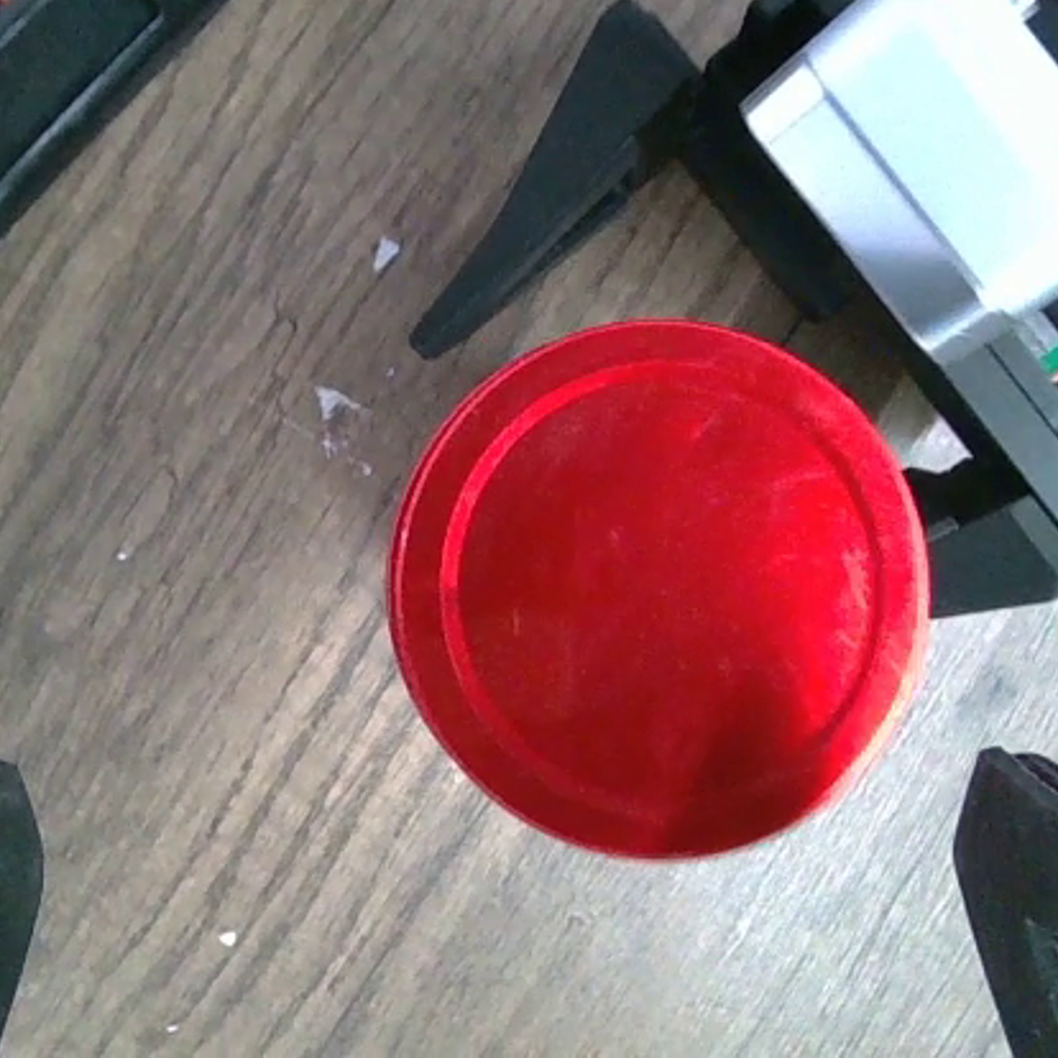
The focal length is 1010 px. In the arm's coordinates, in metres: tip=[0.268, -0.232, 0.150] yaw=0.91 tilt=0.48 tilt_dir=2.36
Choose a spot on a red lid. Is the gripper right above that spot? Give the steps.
Red lid: pixel (655, 578)
Spot straight below the gripper: (488, 758)
Gap right in the image ≈ 0.020 m
Gap up in the image ≈ 0.020 m
Image right, in the arm's axes = (cos(yaw), sin(yaw)) = (cos(0.91), sin(0.91)) = (0.614, 0.790)
Image up, in the arm's axes = (-sin(yaw), cos(yaw)) = (-0.790, 0.614)
Move = gap right * image right + gap up * image up = 0.020 * (0.614, 0.790) + 0.020 * (-0.790, 0.614) = (-0.004, 0.028) m
New position = tip + move = (0.268, -0.232) + (-0.004, 0.028) = (0.264, -0.204) m
Length of the move = sqrt((-0.004)^2 + 0.028^2) = 0.028 m
Lined up (within 0.02 m)? 0.028 >= 0.02, so no
